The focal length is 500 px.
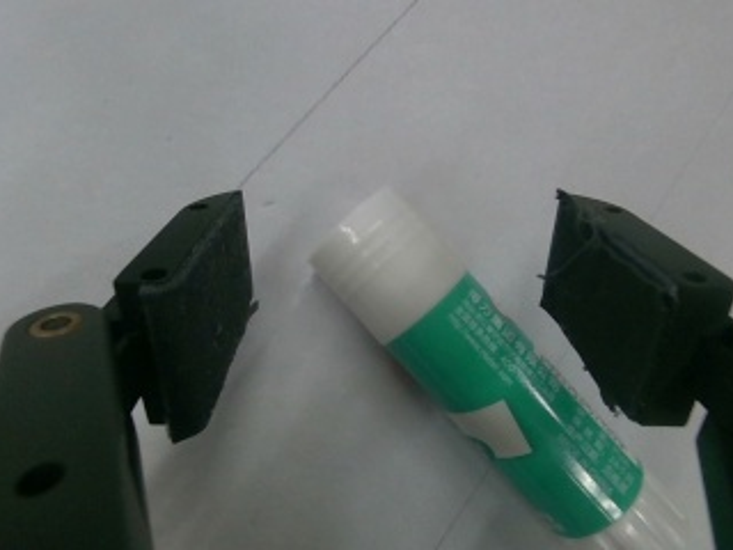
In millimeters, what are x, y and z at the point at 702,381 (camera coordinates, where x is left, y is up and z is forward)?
(-54, -17, 79)

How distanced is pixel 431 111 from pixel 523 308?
0.196 feet

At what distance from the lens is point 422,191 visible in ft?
0.438

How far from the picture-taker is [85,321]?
0.242 ft

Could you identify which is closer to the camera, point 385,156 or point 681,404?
point 681,404

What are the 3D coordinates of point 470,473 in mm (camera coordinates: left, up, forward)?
(-26, -49, 122)

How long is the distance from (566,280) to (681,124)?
3.42 inches

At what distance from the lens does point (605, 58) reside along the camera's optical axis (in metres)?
0.151

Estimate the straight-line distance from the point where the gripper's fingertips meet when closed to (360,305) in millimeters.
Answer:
13

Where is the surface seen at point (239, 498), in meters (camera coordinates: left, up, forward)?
(0.029, -0.051, 0.113)

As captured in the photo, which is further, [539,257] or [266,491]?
[539,257]

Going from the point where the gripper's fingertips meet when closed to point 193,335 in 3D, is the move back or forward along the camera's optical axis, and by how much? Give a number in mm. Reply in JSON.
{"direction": "back", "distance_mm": 28}

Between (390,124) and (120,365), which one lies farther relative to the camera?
(390,124)

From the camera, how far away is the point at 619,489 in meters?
0.101

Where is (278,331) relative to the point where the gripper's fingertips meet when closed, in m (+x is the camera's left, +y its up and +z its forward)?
(0.026, -0.018, 0.014)

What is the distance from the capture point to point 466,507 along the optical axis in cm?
12.0

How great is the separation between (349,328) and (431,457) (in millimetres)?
37

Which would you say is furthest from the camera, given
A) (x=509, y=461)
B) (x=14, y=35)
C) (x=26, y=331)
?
(x=14, y=35)

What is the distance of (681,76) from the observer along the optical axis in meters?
0.154

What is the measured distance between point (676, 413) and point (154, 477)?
0.348ft

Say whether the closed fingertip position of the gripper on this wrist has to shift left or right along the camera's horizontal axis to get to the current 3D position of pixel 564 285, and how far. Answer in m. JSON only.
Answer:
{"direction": "right", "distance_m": 0.037}

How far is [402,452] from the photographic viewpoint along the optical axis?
0.396 feet

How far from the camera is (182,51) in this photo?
131mm

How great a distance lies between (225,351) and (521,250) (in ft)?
0.270

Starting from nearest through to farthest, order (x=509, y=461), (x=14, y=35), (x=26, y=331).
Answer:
(x=26, y=331) < (x=509, y=461) < (x=14, y=35)

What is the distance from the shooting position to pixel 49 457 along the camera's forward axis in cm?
5.2

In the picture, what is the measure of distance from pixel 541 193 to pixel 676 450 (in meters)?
0.078
